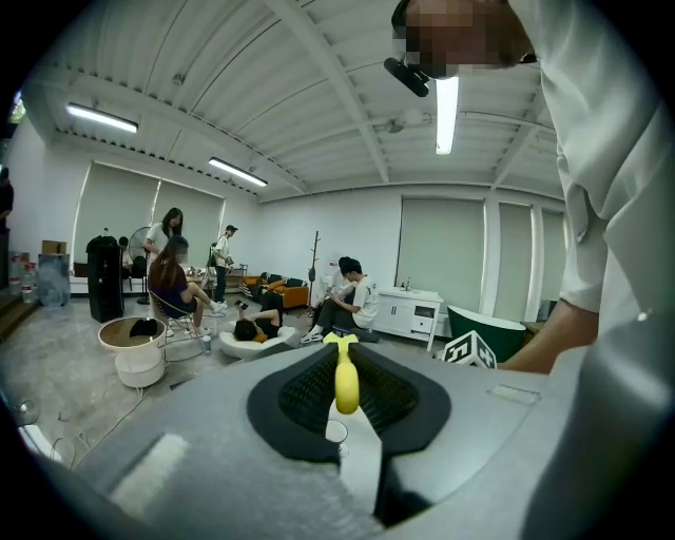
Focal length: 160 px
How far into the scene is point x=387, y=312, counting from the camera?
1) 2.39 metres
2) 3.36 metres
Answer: 1)
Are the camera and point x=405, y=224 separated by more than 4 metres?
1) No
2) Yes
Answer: 1)
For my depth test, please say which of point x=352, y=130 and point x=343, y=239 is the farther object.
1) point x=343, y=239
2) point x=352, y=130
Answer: 1)
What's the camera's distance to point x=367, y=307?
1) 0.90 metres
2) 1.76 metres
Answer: 2)
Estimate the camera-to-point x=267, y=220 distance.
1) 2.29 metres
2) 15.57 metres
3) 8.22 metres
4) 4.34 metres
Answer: 4)
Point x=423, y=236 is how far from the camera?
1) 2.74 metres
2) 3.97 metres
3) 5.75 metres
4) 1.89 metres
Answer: 1)
